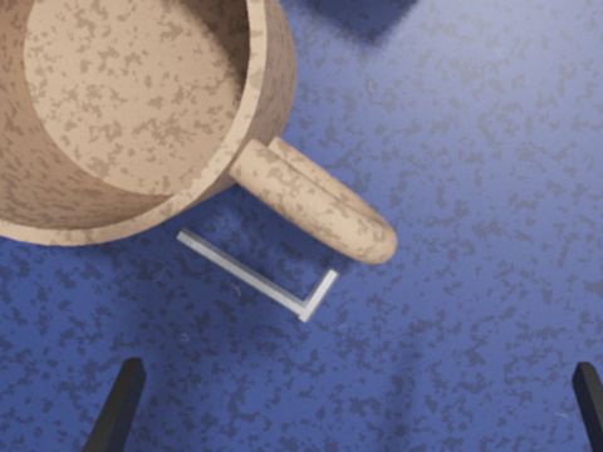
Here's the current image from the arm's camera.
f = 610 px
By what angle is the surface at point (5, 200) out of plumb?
~0°
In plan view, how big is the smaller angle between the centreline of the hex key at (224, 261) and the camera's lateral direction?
~32°
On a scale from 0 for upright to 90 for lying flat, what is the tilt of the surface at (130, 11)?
~90°
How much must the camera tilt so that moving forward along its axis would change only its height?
~10°
